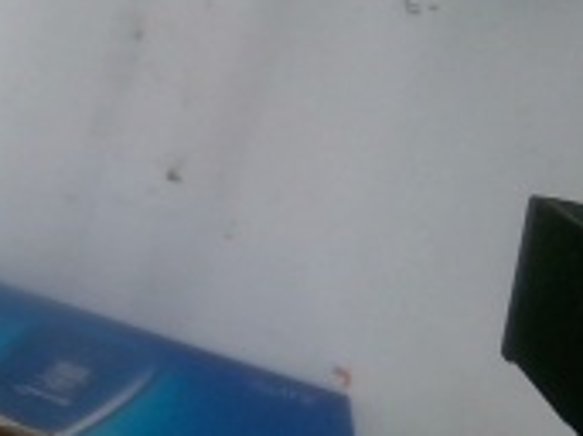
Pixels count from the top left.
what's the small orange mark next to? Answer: the corner of the blue box
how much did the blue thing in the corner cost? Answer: can't tell from the photo
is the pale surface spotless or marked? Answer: it's marked with a few small dark specks and faint smudges.
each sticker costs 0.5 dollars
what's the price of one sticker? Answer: 0.5 dollars
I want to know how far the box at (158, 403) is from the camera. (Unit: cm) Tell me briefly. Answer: I'd estimate 29.9 centimetres.
